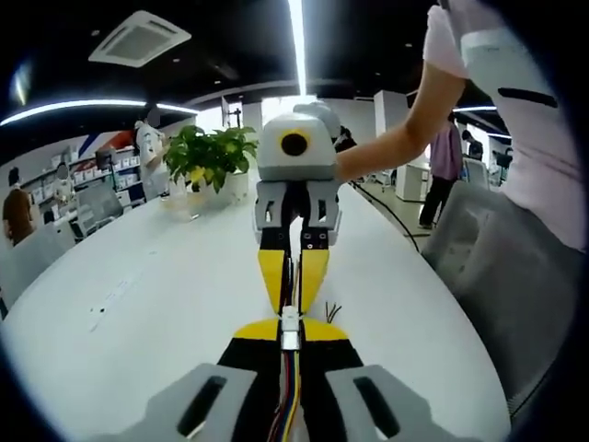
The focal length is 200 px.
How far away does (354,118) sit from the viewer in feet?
16.068

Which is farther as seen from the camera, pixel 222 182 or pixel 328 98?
pixel 328 98

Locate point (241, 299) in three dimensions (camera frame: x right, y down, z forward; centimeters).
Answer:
(-7.4, 10.2, 26.1)

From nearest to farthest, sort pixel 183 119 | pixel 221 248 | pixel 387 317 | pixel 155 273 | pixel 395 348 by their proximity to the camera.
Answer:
pixel 395 348
pixel 387 317
pixel 155 273
pixel 221 248
pixel 183 119

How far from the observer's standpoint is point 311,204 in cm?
18.2

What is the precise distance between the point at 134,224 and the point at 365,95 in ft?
20.479

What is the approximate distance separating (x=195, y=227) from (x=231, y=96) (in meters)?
6.069

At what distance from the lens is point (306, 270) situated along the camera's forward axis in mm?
142

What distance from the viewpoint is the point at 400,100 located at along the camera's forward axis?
3.817 metres

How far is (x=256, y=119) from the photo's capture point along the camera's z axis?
5212 mm

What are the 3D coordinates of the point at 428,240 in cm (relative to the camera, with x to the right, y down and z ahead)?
(28.4, 2.4, 33.4)

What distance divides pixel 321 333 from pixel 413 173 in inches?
158.96

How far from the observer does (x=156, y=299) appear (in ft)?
0.808

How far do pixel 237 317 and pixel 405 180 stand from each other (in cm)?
393.0

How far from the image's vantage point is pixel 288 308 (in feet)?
0.417

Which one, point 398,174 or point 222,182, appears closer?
point 222,182

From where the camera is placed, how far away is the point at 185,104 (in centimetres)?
442.1
